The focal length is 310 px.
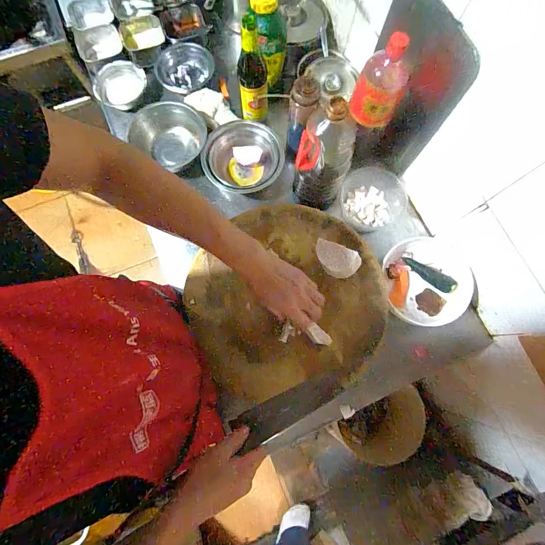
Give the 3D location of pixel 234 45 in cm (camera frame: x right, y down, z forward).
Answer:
(-11.7, -69.7, 96.5)

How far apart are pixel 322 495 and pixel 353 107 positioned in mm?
1455

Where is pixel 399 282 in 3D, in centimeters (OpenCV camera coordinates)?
(28.5, 2.2, 70.6)

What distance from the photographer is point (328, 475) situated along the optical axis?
52.73 inches

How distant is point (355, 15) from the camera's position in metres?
0.704

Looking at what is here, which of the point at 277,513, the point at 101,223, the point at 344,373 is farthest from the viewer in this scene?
the point at 101,223

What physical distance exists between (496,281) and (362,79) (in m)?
0.503

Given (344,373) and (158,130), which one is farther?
(158,130)

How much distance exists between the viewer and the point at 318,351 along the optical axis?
0.585 m

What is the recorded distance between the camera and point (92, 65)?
834mm

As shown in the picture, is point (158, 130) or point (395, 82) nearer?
point (395, 82)

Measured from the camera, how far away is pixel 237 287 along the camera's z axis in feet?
2.003

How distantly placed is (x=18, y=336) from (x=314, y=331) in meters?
0.456

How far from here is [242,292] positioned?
609 mm

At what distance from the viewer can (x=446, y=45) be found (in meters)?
0.493

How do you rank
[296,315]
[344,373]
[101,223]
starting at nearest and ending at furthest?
1. [296,315]
2. [344,373]
3. [101,223]

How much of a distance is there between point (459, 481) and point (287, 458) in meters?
0.799

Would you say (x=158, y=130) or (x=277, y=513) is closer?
(x=158, y=130)

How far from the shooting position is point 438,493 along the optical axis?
858 millimetres

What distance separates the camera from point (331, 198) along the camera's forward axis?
717 millimetres

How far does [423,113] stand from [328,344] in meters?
0.470

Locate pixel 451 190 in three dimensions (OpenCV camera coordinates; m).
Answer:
(0.398, -0.183, 0.700)

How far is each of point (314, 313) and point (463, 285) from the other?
0.390 meters
